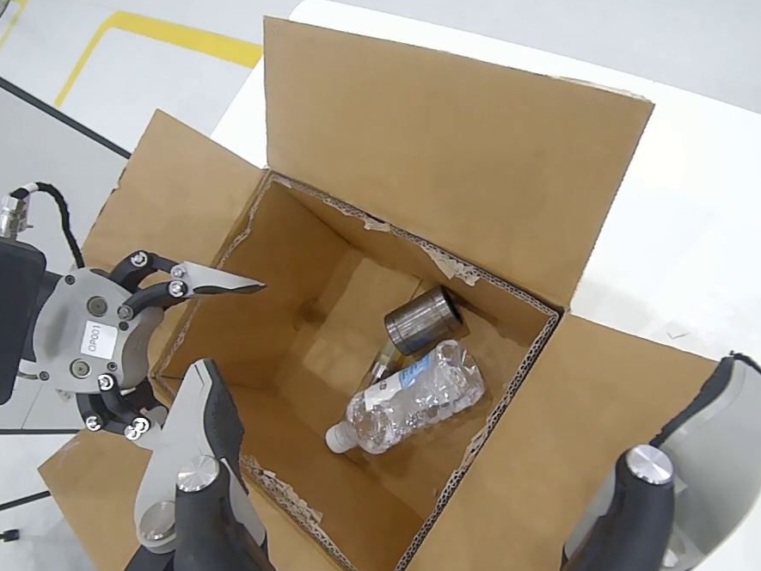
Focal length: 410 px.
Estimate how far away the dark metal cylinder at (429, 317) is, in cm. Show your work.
Physical span ≈ 7.7 cm
Endpoints: (390, 337), (455, 305)
Span in the image = √((455 - 390)² + (337 - 305)²) = 72 px
Distance from the camera = focal length × physical span / span in the image = 410 × 7.7 / 72 = 43.8 cm
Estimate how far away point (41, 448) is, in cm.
160.5
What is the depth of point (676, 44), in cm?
104.4
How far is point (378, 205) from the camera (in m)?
0.33
